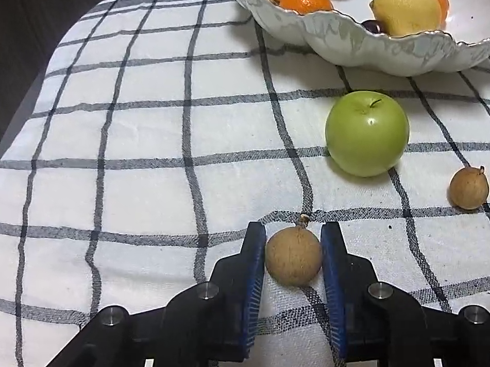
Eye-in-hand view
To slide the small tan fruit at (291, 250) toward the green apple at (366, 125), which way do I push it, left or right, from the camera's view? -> right
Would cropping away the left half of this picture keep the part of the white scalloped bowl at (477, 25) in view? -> yes
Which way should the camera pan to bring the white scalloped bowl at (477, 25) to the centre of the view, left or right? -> right
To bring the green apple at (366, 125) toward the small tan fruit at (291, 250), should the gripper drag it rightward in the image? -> no
